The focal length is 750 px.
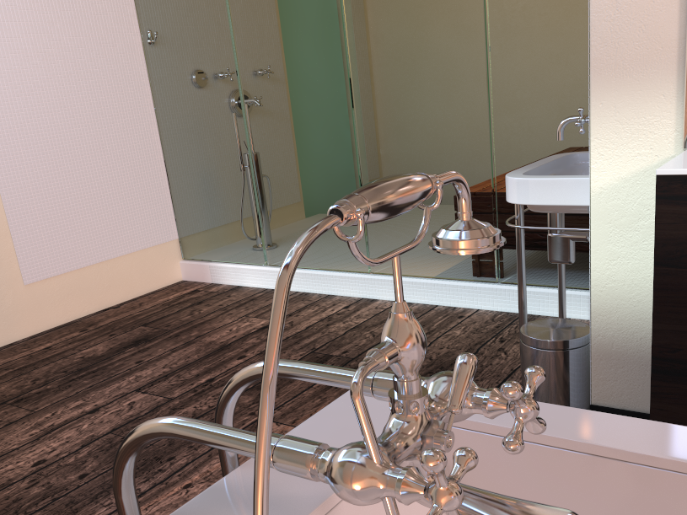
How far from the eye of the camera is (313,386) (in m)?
2.78

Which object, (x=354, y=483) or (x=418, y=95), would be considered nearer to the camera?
(x=354, y=483)

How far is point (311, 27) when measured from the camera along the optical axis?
3621mm

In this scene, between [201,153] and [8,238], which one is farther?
[201,153]

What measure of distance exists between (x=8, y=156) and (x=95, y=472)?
76.2 inches

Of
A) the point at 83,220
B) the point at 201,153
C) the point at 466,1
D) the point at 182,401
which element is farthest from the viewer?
the point at 201,153

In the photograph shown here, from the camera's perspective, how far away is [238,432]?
2.11 feet

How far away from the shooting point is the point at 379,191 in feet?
1.80

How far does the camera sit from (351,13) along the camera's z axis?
11.4ft

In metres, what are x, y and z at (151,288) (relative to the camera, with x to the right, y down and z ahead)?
(-1.13, 0.18, 4.38)

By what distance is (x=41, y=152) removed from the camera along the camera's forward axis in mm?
3735

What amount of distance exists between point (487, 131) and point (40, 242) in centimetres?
225

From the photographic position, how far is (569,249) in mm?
2610

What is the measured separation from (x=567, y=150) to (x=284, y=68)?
1.47m

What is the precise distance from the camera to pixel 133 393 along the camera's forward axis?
9.44ft

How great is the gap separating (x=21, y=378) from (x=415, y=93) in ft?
6.99

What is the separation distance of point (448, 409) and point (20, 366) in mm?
3100

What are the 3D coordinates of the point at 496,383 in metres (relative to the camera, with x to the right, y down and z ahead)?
(0.54, 0.45, 2.66)

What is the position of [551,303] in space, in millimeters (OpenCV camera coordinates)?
(913, 201, 3292)

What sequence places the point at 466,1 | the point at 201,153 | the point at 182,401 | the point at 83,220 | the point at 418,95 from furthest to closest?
the point at 201,153 > the point at 83,220 > the point at 418,95 > the point at 466,1 > the point at 182,401

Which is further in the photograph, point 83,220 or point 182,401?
point 83,220

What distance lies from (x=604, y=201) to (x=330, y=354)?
1.42m

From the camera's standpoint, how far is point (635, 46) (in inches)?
74.7
